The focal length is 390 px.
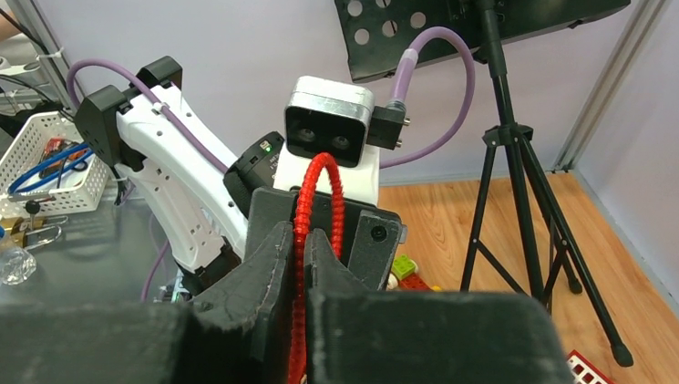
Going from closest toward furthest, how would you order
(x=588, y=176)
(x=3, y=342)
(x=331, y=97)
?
(x=3, y=342), (x=331, y=97), (x=588, y=176)

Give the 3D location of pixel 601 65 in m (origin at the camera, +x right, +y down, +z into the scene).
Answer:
(0.498, -0.242, 0.767)

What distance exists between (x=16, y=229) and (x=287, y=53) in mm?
669

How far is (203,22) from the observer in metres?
0.643

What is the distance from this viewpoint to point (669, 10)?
665 mm

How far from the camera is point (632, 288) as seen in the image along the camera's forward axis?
700 millimetres

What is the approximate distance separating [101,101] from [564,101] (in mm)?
841

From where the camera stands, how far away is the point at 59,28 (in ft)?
2.049

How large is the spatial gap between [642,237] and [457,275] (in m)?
0.359

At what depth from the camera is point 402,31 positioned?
1.926 ft

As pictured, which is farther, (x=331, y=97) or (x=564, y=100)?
(x=564, y=100)

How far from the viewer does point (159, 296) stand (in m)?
0.681

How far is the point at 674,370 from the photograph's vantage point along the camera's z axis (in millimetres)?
608

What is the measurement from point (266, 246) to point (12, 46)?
1.348 metres

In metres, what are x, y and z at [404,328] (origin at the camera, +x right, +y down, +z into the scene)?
(0.005, 0.011, 0.033)

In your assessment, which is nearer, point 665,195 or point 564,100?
point 665,195

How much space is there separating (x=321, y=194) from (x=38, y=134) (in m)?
1.044

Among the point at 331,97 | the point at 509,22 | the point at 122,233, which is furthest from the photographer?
the point at 122,233

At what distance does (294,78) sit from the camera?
734 millimetres

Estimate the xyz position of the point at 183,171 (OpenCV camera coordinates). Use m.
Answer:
(-0.142, -0.018, 0.348)

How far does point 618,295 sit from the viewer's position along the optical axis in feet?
2.267

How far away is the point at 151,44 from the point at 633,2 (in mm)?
829

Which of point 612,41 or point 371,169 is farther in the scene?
point 612,41
